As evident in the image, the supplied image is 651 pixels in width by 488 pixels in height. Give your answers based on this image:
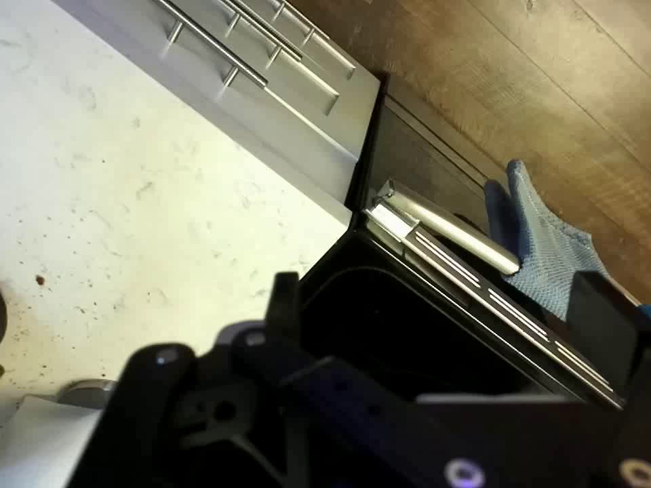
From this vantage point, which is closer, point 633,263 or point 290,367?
point 290,367

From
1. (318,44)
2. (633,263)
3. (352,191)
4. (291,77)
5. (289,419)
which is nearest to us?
(289,419)

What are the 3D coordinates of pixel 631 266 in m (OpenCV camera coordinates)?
(0.881, 0.065, 1.399)

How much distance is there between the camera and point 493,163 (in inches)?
51.94

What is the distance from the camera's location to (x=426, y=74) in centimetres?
125.4

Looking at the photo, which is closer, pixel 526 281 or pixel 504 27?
pixel 526 281

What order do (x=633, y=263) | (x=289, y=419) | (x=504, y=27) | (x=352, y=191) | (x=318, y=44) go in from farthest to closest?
(x=633, y=263) > (x=504, y=27) > (x=318, y=44) > (x=352, y=191) > (x=289, y=419)

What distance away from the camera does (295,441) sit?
9.8 cm

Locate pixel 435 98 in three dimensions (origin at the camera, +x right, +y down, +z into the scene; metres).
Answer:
(0.286, -0.377, 1.280)

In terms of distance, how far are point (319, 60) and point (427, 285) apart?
1.952ft

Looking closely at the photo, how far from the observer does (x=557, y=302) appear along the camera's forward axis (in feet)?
1.88

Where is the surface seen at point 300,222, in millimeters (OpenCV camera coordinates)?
(-25, -22, 502)

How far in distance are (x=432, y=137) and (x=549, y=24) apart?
446 millimetres

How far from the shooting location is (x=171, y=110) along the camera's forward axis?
466 millimetres

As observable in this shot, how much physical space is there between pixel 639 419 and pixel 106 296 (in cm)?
58.9

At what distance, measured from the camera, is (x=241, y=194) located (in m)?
0.50

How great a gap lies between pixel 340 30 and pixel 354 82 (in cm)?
31.0

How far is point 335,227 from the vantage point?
19.68 inches

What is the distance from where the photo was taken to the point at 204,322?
58.1 centimetres

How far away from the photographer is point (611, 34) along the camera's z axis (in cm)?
114.6

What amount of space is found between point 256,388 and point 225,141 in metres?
0.40

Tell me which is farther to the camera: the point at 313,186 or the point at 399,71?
the point at 399,71

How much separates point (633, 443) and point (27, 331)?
0.70 m
